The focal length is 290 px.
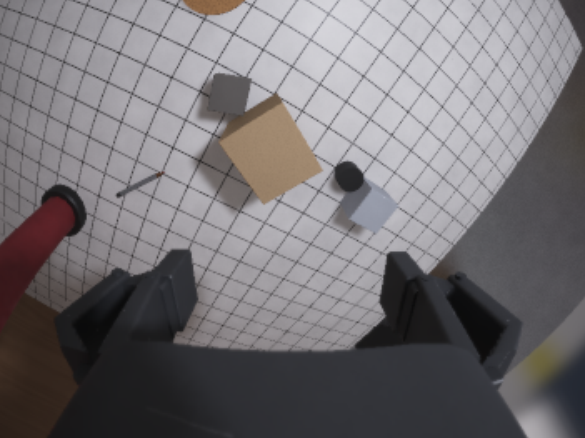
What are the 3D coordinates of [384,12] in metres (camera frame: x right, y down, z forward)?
(0.119, -0.269, 0.298)

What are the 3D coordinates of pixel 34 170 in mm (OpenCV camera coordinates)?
(-428, -78, 342)

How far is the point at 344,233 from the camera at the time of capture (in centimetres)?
46.9

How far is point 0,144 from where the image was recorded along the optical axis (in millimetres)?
304

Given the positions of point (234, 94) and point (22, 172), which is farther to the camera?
point (22, 172)

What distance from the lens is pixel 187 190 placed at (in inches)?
15.73

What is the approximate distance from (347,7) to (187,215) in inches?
14.53

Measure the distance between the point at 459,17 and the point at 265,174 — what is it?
1.197 ft

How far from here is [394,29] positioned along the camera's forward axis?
1.020 ft

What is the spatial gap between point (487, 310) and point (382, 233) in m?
0.414

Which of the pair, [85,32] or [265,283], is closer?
[85,32]

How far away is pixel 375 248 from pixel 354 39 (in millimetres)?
341

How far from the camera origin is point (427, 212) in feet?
1.531

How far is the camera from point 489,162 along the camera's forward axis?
42.9cm

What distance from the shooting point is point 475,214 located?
483 millimetres

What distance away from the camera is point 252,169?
292 millimetres

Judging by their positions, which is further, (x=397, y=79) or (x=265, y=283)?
(x=265, y=283)
